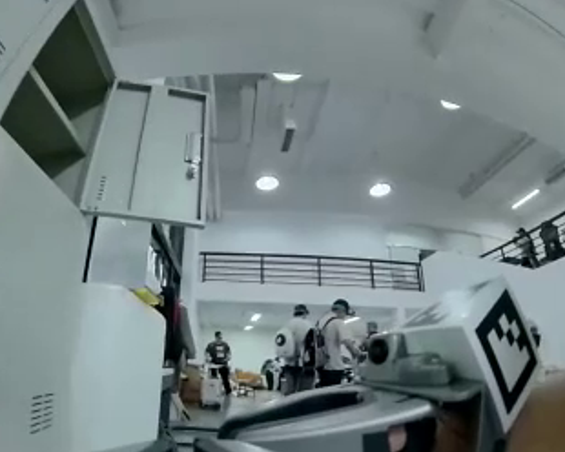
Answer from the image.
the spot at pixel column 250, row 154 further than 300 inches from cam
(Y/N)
N
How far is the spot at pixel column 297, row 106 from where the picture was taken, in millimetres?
It's 4507 millimetres away.
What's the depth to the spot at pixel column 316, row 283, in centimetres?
550.9 centimetres.
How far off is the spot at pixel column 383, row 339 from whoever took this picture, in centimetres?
Depth: 18.0 centimetres.
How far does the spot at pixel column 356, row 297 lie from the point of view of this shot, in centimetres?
It's about 555.8 centimetres away.
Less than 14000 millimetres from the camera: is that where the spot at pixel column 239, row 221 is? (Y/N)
Y
